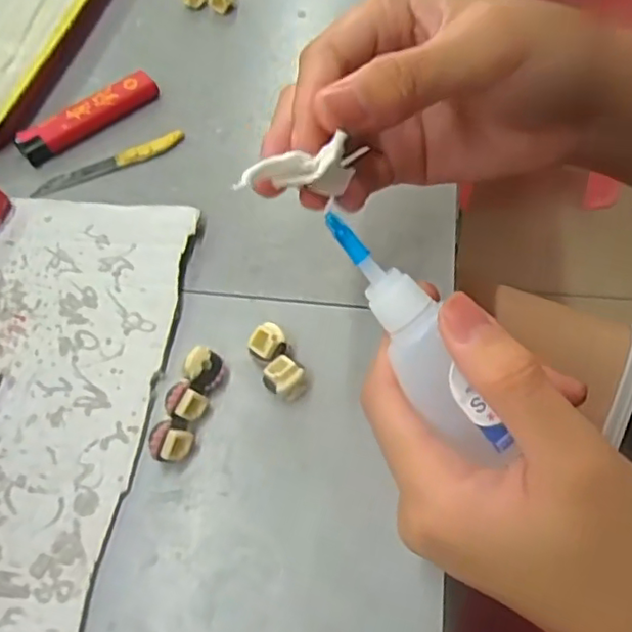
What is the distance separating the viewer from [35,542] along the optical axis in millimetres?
226

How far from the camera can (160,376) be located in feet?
0.844

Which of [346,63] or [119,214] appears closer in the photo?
[346,63]

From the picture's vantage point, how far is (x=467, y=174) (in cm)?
24.6

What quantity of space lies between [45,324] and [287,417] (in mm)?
115

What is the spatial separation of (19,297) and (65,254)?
0.093ft

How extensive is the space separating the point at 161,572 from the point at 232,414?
2.47 inches

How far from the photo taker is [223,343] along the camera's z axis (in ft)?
0.877

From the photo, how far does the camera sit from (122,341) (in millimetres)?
265

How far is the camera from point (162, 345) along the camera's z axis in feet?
0.867

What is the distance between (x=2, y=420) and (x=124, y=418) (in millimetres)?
49

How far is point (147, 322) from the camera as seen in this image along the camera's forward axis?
0.269m

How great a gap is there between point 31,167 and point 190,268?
0.360 ft

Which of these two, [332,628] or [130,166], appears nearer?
[332,628]

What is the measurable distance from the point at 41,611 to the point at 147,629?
3.7 cm

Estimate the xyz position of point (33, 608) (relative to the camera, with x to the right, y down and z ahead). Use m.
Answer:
(-0.097, 0.101, 0.214)

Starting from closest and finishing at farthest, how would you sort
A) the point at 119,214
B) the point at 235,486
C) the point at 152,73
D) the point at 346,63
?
1. the point at 346,63
2. the point at 235,486
3. the point at 119,214
4. the point at 152,73

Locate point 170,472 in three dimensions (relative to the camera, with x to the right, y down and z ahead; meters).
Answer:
(-0.056, 0.060, 0.240)

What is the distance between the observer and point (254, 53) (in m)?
0.366

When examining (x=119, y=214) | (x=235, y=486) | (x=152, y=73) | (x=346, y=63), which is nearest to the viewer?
(x=346, y=63)

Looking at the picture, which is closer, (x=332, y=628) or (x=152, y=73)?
(x=332, y=628)

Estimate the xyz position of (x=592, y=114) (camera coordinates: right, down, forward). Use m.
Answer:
(0.101, -0.073, 0.227)

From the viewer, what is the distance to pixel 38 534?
8.94 inches
